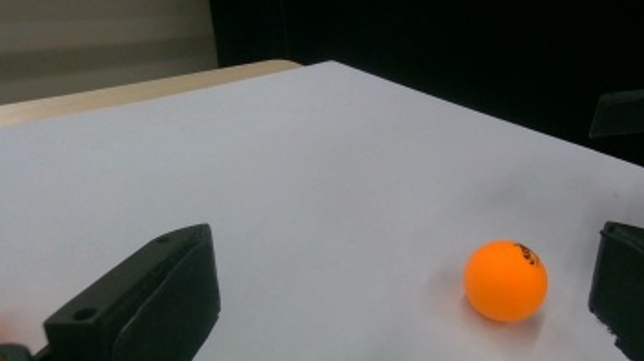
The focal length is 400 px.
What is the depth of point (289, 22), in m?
1.247
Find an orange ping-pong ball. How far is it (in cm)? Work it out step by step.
Location: (506, 278)
Opposite edges: (464, 281), (546, 281)
Span in pixels = 546 − 464 = 82 px
Physical span ≈ 3.7 cm
Depth = focal length × physical span ÷ span in pixels = 400 × 3.7 ÷ 82 = 18.0 cm
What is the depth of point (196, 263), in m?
0.077
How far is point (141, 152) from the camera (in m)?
0.297
